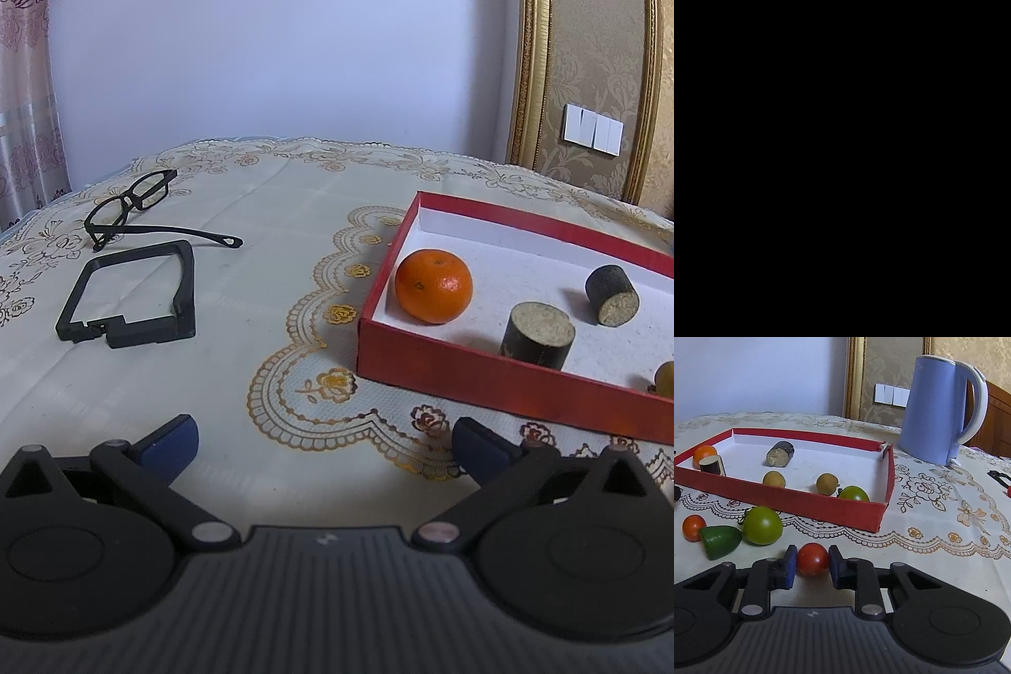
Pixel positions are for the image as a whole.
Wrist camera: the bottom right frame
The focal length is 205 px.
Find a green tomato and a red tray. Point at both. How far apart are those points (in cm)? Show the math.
Green tomato: pixel (854, 493), depth: about 19.5 cm
Red tray: pixel (787, 496), depth: about 20.0 cm
Difference in the image plane: about 6.5 cm
Depth difference = 20.0 - 19.5 = 0.5 cm
Distance = sqrt(difference in the image plane^2 + depth difference^2) = sqrt(6.5^2 + 0.5^2) = 6.5 cm
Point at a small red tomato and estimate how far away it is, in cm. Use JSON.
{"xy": [693, 527], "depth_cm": 16.8}
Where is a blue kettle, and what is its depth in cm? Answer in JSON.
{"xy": [937, 412], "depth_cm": 31.5}
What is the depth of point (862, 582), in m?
0.074
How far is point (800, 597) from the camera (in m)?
0.135
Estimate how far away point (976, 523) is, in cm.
20.5
